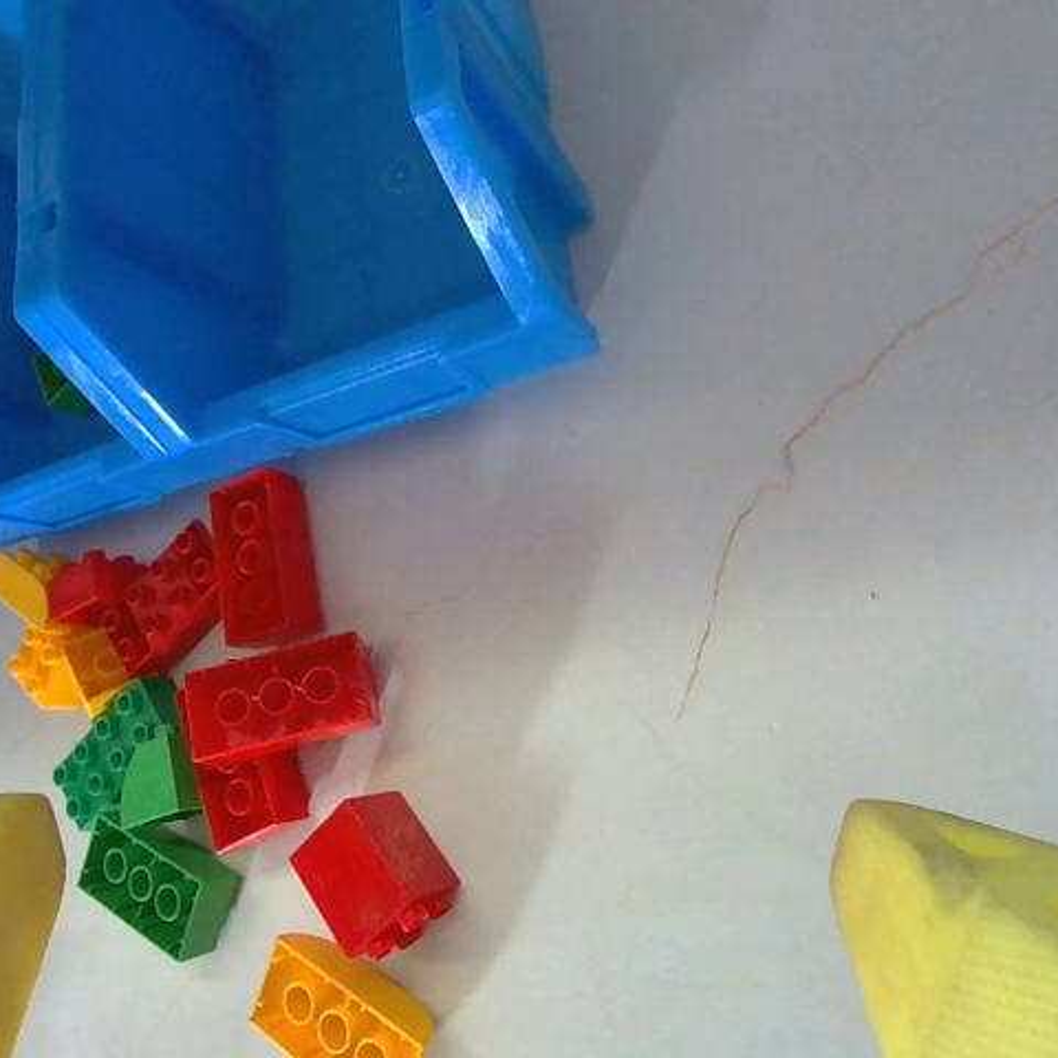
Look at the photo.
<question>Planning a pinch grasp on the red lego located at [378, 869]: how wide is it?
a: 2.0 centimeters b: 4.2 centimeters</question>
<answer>b</answer>
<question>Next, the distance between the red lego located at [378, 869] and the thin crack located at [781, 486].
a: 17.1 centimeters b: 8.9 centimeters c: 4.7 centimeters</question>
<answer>a</answer>
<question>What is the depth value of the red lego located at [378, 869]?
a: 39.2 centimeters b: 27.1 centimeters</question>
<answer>b</answer>
